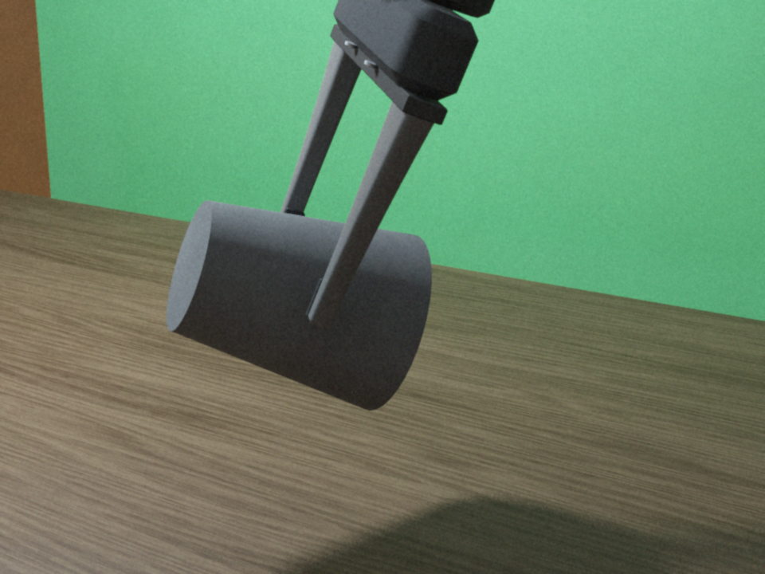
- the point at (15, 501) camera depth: 19.9 inches.
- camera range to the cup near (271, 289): 16.8 inches.
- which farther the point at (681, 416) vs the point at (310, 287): The point at (681, 416).
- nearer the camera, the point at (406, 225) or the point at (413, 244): The point at (413, 244).
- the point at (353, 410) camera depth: 23.9 inches.
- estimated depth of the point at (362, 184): 15.8 inches.
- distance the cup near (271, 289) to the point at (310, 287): 0.6 inches.
